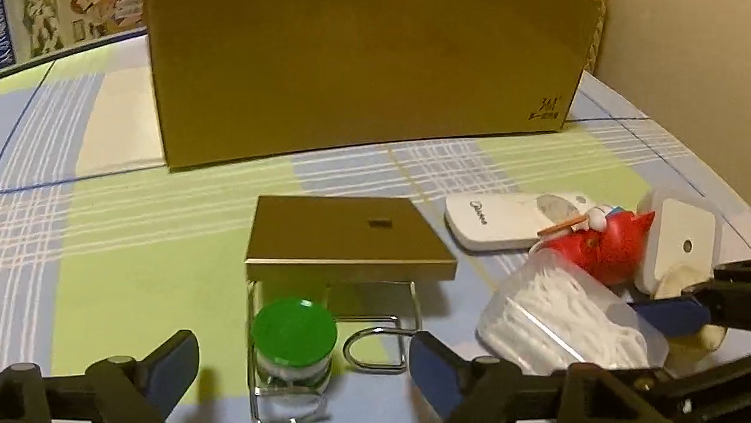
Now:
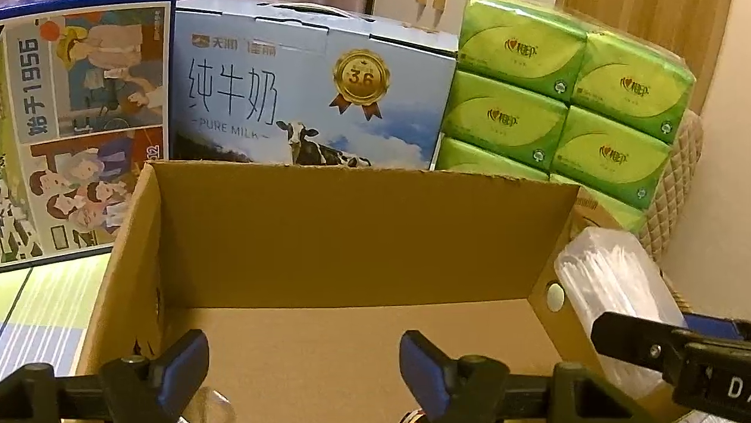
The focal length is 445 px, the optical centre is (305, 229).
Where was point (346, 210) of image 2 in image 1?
out of view
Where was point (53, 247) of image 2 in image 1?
[73, 39]
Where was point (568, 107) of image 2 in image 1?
out of view
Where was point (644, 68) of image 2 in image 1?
out of view
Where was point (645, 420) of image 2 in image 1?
on the gripper
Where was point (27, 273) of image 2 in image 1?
[51, 63]
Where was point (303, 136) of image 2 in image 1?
out of view
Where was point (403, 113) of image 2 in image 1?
out of view
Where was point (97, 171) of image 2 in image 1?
out of view
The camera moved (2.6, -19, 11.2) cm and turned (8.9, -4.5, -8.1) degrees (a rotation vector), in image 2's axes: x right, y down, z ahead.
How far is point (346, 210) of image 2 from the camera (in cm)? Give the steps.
In image 1: out of view, so can't triangulate
Depth ≈ 29.5 cm
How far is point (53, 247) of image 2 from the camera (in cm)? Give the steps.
In image 1: (73, 39)
Lens distortion: too large to triangulate
Depth ≈ 34.5 cm
